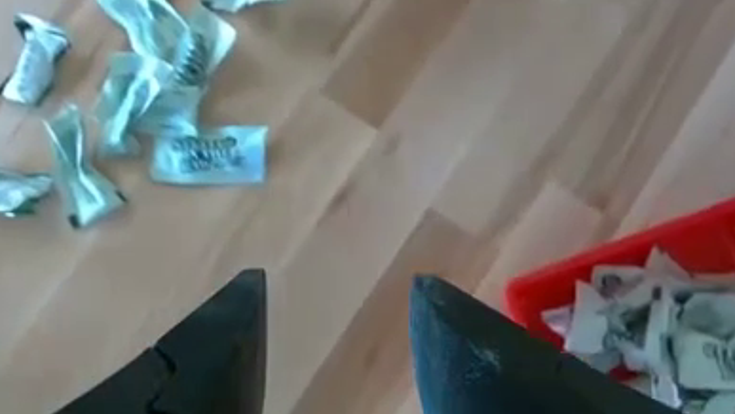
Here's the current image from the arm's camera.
estimated depth of the spot at (126, 202) ... 32 cm
the spot at (82, 357) camera range ... 30 cm
sensor-to-spot at (183, 264) distance ... 32 cm
range delta the spot at (464, 270) minus the spot at (580, 388) ... 26 cm
depth reading for the spot at (44, 95) ... 32 cm
